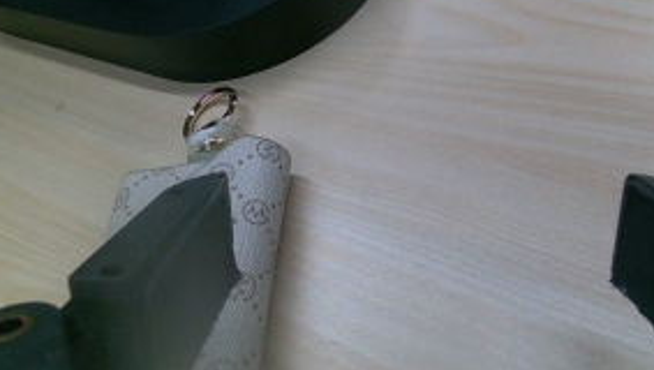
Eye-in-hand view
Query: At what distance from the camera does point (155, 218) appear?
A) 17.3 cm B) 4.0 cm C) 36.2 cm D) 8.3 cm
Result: D) 8.3 cm
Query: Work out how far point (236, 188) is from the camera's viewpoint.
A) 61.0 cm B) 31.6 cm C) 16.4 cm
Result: C) 16.4 cm
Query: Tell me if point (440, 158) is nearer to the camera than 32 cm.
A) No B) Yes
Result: B) Yes
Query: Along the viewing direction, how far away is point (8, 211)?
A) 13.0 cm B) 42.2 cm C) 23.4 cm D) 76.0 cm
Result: C) 23.4 cm
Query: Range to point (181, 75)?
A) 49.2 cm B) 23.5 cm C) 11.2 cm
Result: B) 23.5 cm
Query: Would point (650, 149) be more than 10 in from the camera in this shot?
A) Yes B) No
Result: B) No
